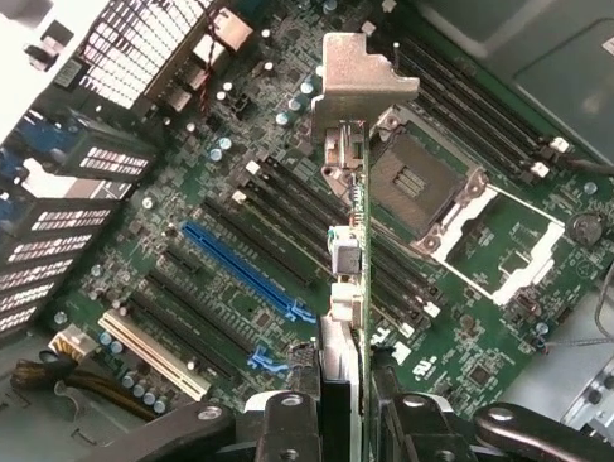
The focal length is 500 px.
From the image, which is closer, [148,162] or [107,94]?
[107,94]

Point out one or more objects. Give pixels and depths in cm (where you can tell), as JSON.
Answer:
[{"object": "thin card", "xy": [348, 278]}, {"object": "empty processor socket", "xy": [411, 177], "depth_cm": 33.1}]

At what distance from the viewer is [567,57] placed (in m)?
0.259

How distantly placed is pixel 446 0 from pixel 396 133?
0.281 ft

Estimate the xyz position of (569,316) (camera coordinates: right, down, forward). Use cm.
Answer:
(18.2, 5.9, 34.0)

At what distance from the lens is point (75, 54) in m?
0.196

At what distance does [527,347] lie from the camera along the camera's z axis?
33.8 centimetres

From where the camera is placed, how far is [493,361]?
339 millimetres

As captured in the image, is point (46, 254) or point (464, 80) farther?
point (464, 80)

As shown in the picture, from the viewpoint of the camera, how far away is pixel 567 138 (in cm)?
32.9

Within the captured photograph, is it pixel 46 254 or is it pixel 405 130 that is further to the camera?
pixel 405 130

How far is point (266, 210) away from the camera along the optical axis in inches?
13.01

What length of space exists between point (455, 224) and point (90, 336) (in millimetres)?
259

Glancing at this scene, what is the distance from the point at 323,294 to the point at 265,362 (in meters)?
0.059

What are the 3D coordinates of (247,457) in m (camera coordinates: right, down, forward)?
(-0.012, 0.045, 0.099)

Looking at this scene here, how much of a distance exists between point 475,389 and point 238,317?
0.557ft

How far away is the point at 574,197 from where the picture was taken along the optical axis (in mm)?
332

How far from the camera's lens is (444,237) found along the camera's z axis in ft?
1.070
